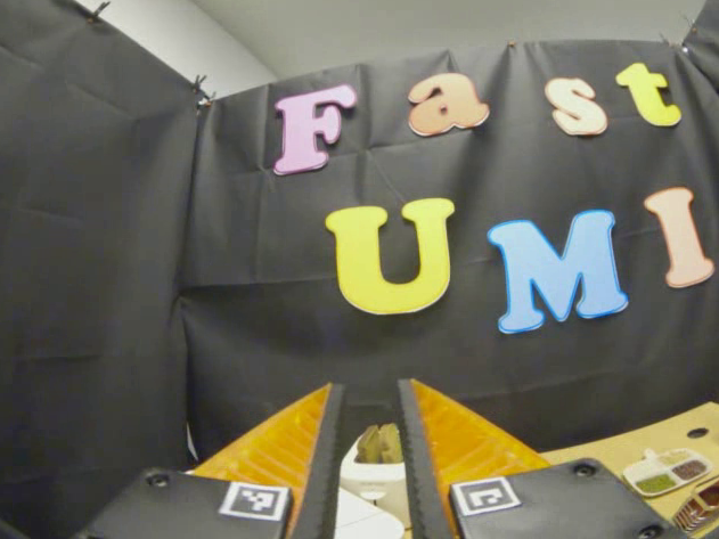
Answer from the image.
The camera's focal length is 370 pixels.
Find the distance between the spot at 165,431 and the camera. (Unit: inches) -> around 37.8 inches
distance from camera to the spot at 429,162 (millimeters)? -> around 989 millimeters
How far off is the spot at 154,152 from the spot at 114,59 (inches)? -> around 17.2 inches
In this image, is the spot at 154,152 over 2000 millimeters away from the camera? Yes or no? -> no
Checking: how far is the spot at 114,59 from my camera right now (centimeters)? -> around 85.3 centimeters
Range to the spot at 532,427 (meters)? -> around 0.770 meters
